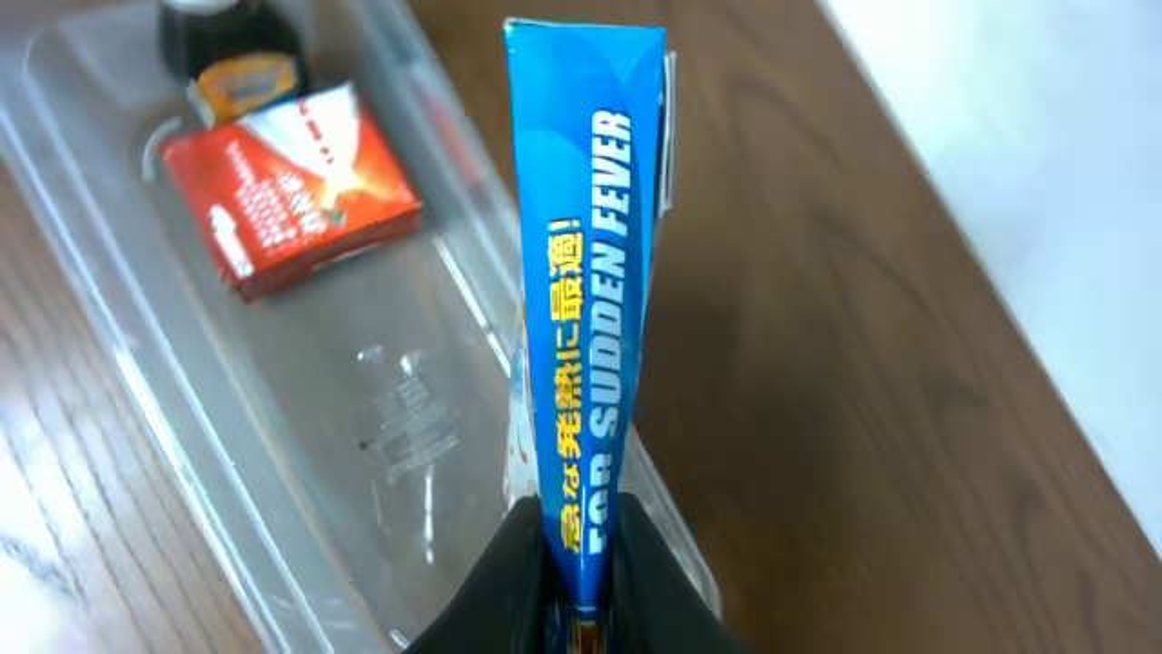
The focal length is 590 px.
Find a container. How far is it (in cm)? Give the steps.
Location: (320, 396)
Edge pixels: (128, 387), (504, 188)
Apparent size = √((504 - 128)² + (387 - 188)²) = 425 px
Physical size ≈ 19.6 cm
Depth = focal length · physical size / apparent size = 590 · 19.6 / 425 = 27.2 cm
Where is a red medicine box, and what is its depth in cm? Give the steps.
Location: (287, 178)
Edge pixels: (200, 225), (385, 146)
Apparent size = √((385 - 200)² + (225 - 146)²) = 201 px
Physical size ≈ 8.2 cm
Depth = focal length · physical size / apparent size = 590 · 8.2 / 201 = 24.1 cm
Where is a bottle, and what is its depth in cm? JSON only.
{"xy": [227, 39], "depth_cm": 21.7}
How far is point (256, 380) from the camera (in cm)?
26.8
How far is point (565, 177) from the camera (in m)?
0.069
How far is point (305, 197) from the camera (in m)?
0.248
